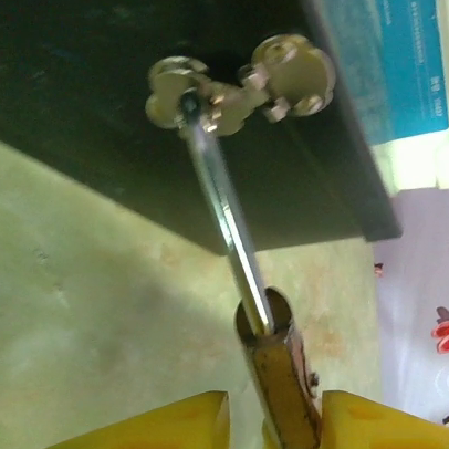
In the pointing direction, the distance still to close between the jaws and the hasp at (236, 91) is 0.015 m.
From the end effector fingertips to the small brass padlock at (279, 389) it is 0.011 m.
